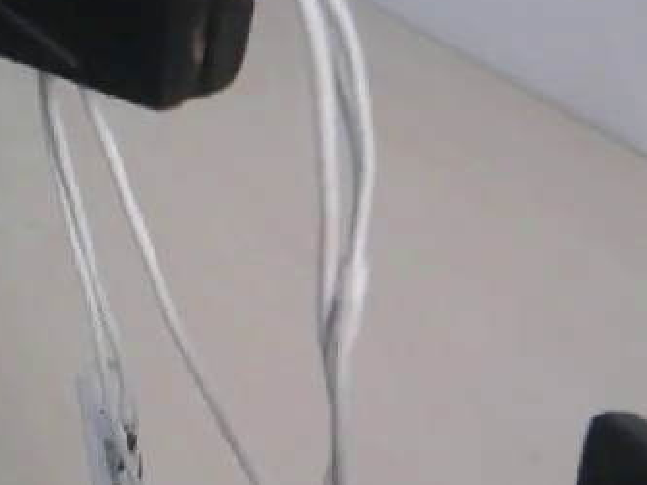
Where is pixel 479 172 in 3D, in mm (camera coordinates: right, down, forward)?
(119, -53, 737)

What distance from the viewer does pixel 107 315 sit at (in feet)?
1.883

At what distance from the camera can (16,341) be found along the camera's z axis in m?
0.570

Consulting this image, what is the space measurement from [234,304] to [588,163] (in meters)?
0.318

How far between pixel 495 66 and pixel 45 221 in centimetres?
42.8

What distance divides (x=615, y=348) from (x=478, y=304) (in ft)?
0.276

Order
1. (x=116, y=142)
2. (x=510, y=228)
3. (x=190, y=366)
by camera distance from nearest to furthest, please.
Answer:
(x=190, y=366) → (x=510, y=228) → (x=116, y=142)

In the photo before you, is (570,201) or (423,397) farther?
(570,201)

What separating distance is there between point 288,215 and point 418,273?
0.108 meters

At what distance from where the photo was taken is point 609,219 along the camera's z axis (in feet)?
2.284

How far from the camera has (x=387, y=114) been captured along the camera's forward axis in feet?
2.659

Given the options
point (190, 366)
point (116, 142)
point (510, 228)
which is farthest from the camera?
point (116, 142)

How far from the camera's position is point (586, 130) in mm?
792

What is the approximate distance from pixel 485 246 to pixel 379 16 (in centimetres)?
38.9

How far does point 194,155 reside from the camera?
74.8cm

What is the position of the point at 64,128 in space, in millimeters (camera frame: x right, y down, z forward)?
(-215, -95, 776)

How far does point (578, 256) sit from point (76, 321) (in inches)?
13.23

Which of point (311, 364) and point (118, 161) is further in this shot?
point (118, 161)

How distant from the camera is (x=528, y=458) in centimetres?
51.3

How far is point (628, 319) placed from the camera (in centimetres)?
60.9

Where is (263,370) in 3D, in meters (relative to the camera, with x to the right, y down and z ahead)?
(-0.035, 0.074, 0.555)

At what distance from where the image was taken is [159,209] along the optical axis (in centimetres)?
68.5
